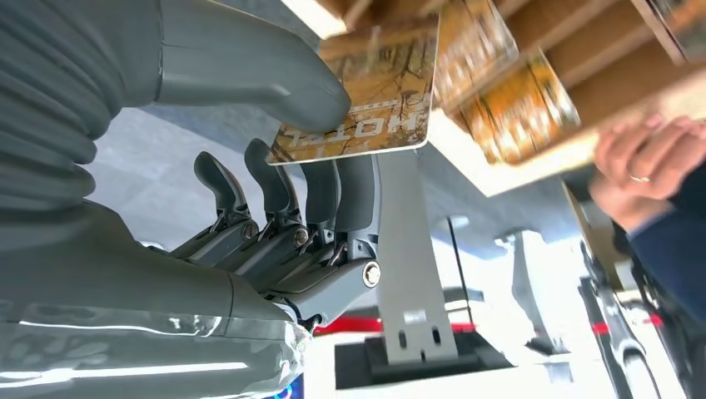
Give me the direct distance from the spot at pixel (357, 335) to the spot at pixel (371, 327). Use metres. about 0.042 metres
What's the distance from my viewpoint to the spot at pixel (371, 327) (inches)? about 37.8 inches
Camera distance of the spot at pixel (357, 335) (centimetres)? about 95.3 centimetres
